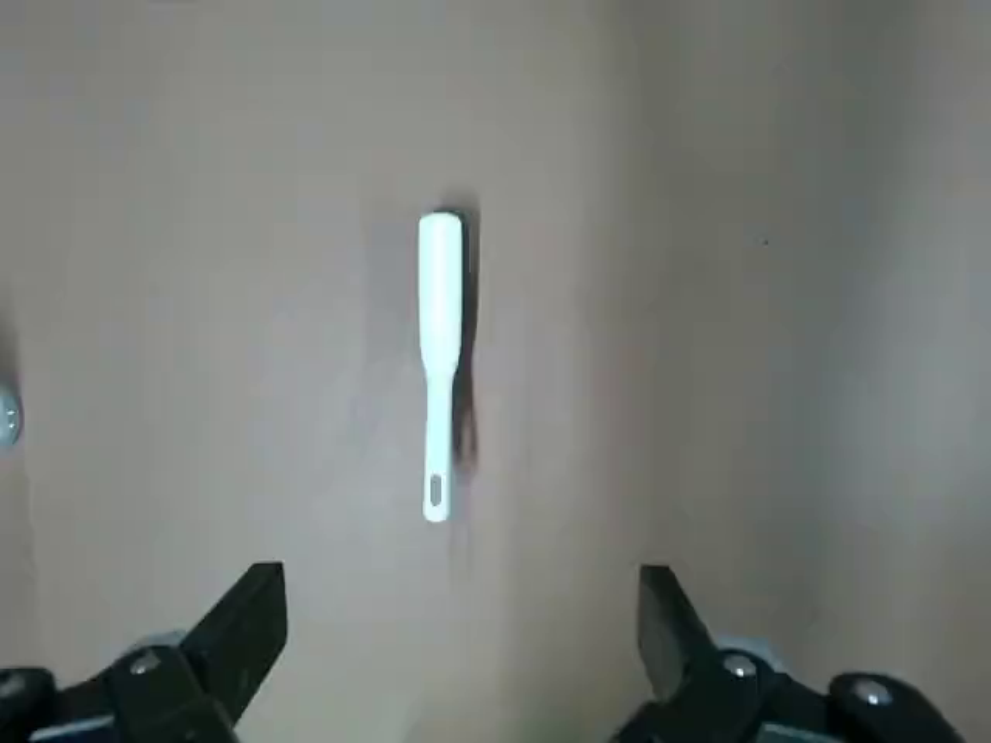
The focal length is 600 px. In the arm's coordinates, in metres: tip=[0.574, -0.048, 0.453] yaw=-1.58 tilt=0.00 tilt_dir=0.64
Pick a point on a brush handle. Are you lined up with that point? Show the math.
Brush handle: at (438, 390)
Spot straight below the gripper: (498, 375)
Error right in the image ≈ -0.055 m
Error up in the image ≈ -0.008 m
Image right, in the arm's axes = (cos(yaw), sin(yaw)) = (cos(-1.58), sin(-1.58)) = (-0.009, -1.000)
Image up, in the arm's axes = (-sin(yaw), cos(yaw)) = (1.000, -0.009)
Move = error right * image right + error up * image up = -0.055 * (-0.009, -1.000) + (-0.008) * (1.000, -0.009) = (-0.008, 0.055) m
Target = tip + move = (0.574, -0.048) + (-0.008, 0.055) = (0.566, 0.007) m
Distance to move = sqrt((-0.008)^2 + 0.055^2) = 0.056 m
Lined up (within 0.02 m)? 0.056 >= 0.02, so no
